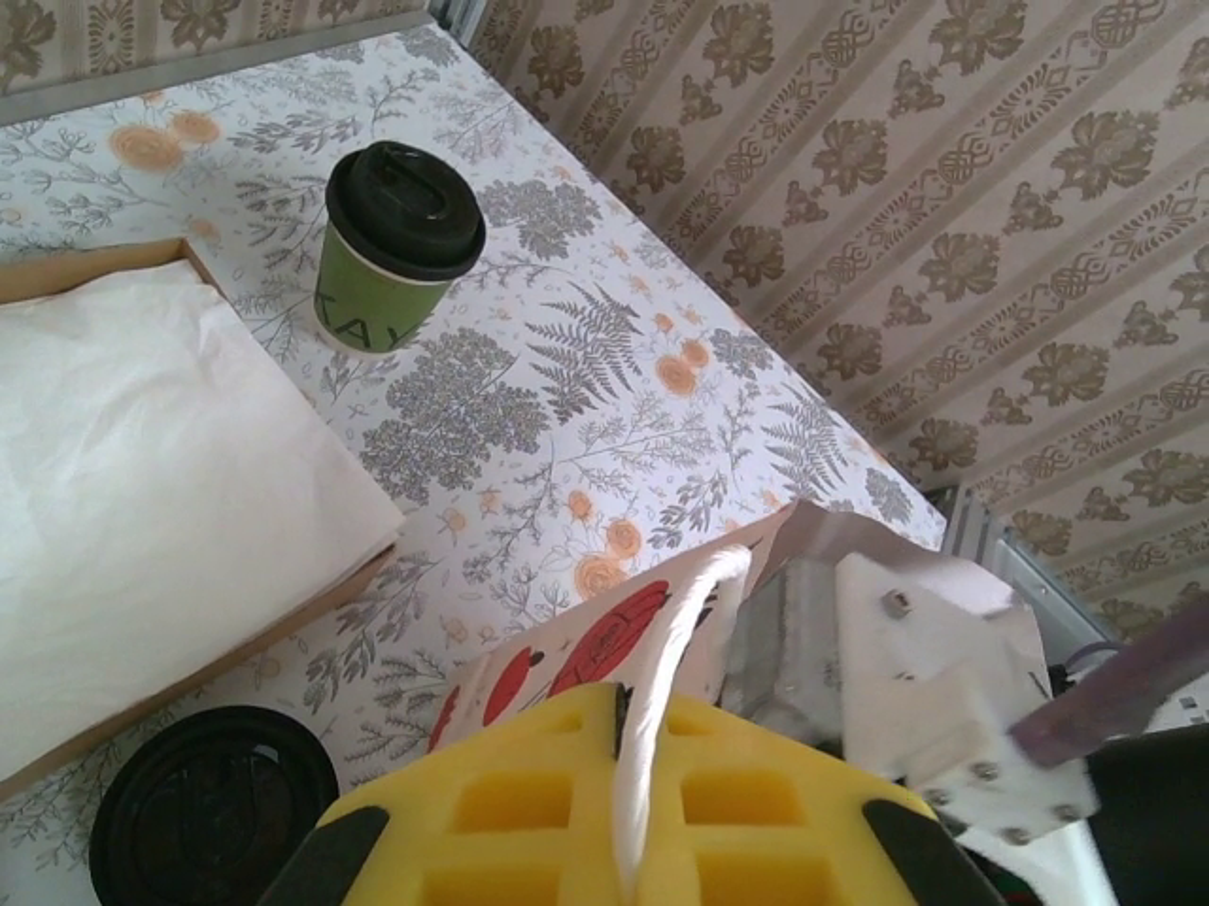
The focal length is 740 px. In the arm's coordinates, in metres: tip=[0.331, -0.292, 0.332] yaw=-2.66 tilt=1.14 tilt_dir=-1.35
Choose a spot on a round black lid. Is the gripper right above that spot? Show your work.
Round black lid: pixel (210, 814)
Going straight down, the gripper lands at: (264, 901)
Error right in the image: about -0.032 m
Error up in the image: about 0.028 m
Image right, in the arm's axes = (cos(yaw), sin(yaw)) = (cos(-2.66), sin(-2.66)) = (-0.886, -0.463)
Image up, in the arm's axes = (-sin(yaw), cos(yaw)) = (0.463, -0.886)
Move = error right * image right + error up * image up = -0.032 * (-0.886, -0.463) + 0.028 * (0.463, -0.886) = (0.041, -0.010) m
New position = tip + move = (0.331, -0.292) + (0.041, -0.010) = (0.372, -0.302) m
Length of the move = sqrt(0.041^2 + (-0.010)^2) = 0.042 m
Lined up (within 0.02 m)? 0.042 >= 0.02, so no
